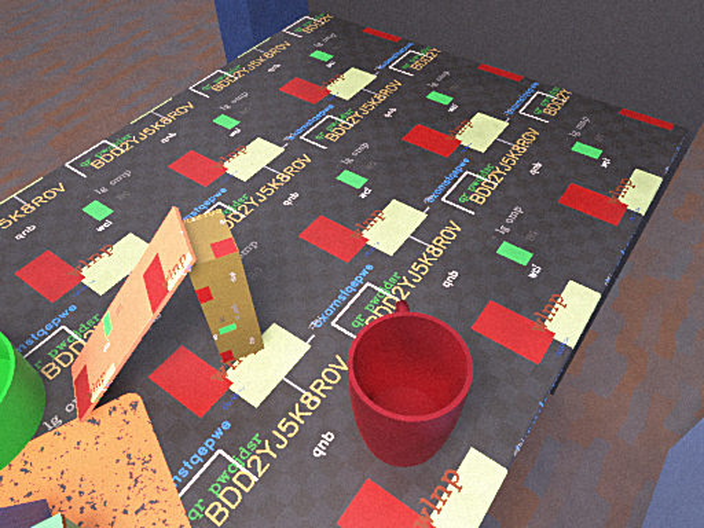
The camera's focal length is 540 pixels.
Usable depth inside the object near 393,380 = 9.5 centimeters
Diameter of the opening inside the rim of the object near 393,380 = 7.8 centimeters
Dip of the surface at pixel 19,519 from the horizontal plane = 90°
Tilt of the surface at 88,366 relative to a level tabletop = 48°
